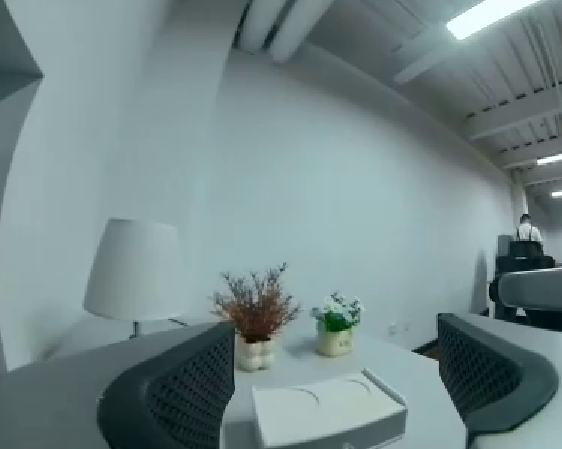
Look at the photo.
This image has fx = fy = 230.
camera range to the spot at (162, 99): 95.6 centimeters
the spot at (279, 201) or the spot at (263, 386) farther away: the spot at (279, 201)
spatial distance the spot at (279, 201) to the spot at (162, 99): 83.0 centimeters
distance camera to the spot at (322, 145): 150.4 centimeters
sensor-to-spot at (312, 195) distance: 146.0 centimeters
